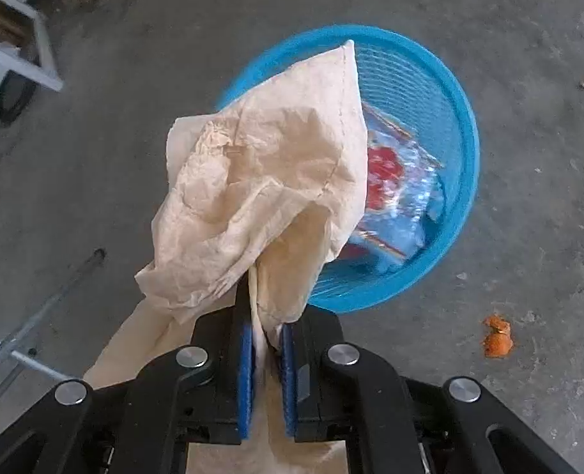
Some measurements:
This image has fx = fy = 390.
Quick sanity check: point column 507, row 225 more than 7 in out from the camera? Answer: yep
Quick sanity check: point column 222, row 191 more than 10 in out from the camera? Answer: nope
Quick sanity check: point column 484, row 160 more than 13 in out from the camera? Answer: yep
Quick sanity check: point column 537, row 26 more than 30 in out from the camera? Answer: nope
